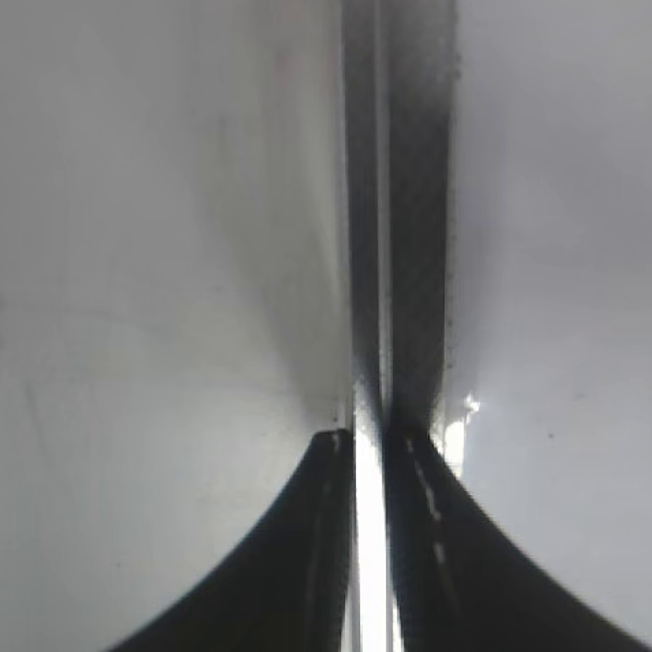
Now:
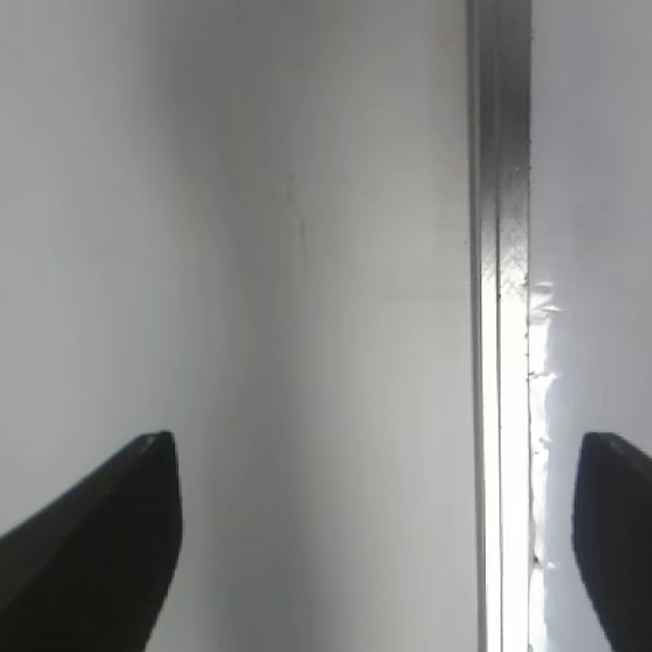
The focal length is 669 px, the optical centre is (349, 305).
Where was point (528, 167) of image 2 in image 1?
[448, 301]
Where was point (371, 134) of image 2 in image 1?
[136, 225]
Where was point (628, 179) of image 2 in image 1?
[632, 328]
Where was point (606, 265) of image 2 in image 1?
[582, 468]
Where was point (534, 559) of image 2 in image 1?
out of view
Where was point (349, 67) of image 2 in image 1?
[75, 88]
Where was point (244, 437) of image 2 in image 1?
out of view
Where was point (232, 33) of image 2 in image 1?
out of view
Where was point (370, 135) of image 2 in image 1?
[134, 228]
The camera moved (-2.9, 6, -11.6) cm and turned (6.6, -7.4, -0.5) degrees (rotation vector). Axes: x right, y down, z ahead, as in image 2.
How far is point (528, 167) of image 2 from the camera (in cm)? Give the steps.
In image 1: (448, 301)
Lens distortion: small
With the camera's turn undone = (448, 301) rotated by (-6.6, 7.4, 0.5) degrees = (539, 381)
Shift in y = 381 - 167 = 214 px
Pixels from centre = 381 - 305 = 76 px
Depth = (focal length × move down - pixels from centre × move ahead) / shift = (669 × 6 - 76 × (-11.6)) / 214 = (4014 - (-881.6)) / 214 = 4895.6 / 214 = 22.9 cm
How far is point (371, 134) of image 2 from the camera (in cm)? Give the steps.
In image 1: (136, 225)
Lens distortion: small
With the camera's turn undone = (136, 225) rotated by (-6.6, 7.4, 0.5) degrees = (229, 302)
Shift in y = 302 - 134 = 168 px
Pixels from centre = 302 - 305 = -3 px
Depth = (focal length × move down - pixels from centre × move ahead) / shift = (669 × 6 - (-3) × (-11.6)) / 168 = (4014 - 34.8) / 168 = 3979.2 / 168 = 23.7 cm
